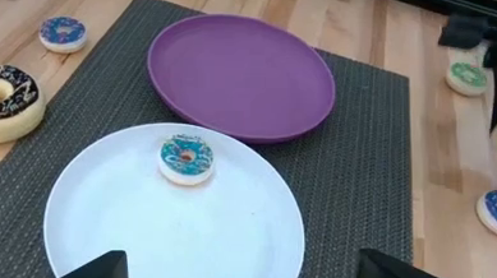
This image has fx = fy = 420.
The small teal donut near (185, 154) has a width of 0.044 m.
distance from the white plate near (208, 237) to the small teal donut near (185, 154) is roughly 0.076 m
